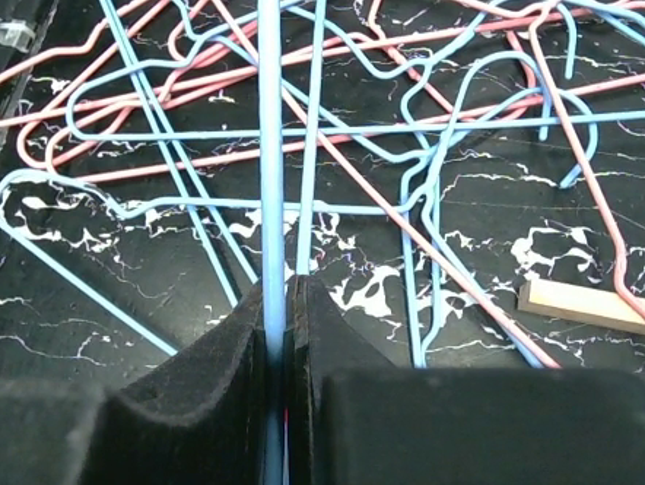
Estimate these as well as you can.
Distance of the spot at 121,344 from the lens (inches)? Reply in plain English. Along the camera's viewing axis, the spot at 121,344 is 12.1in out.
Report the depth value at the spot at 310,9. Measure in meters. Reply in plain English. The spot at 310,9 has a depth from the camera of 0.353m.
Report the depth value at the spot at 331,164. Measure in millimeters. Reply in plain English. The depth of the spot at 331,164 is 324mm.
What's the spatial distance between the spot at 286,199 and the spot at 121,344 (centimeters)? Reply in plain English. The 3D distance between the spot at 286,199 and the spot at 121,344 comes to 11.8cm.
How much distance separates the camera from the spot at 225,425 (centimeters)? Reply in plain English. The z-distance from the camera to the spot at 225,425 is 6.9cm.
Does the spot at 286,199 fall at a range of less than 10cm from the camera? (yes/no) No
